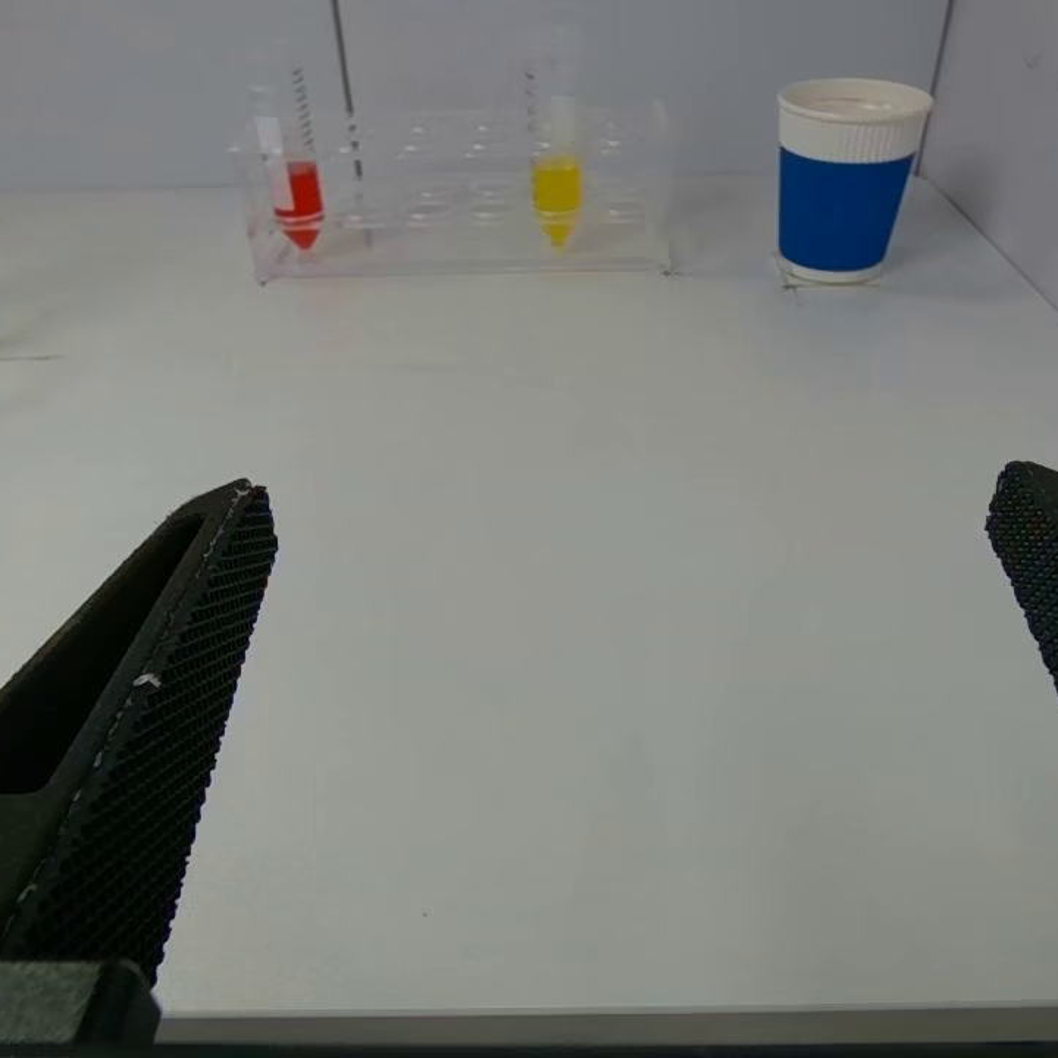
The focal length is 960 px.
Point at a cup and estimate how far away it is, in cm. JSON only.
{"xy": [854, 119], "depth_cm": 46.4}
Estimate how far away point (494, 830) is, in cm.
25.5
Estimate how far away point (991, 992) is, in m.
0.217
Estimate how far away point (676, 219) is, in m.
0.610
